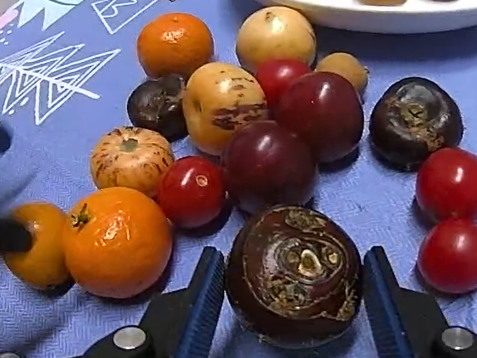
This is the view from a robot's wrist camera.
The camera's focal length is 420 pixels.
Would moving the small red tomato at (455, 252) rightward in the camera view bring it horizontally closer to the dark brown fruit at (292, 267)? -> no
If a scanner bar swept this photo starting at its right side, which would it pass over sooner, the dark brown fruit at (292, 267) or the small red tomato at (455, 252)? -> the small red tomato
